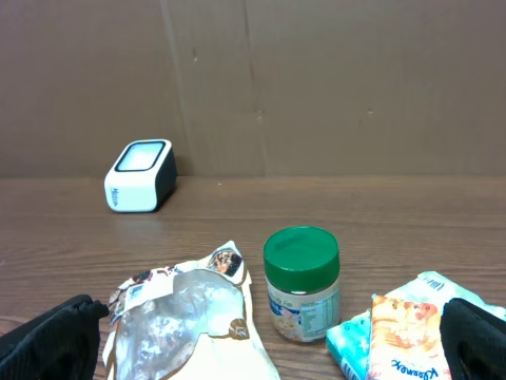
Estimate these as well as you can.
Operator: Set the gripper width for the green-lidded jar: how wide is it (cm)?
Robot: About 6.0 cm.
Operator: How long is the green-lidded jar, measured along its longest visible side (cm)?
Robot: About 10.1 cm.
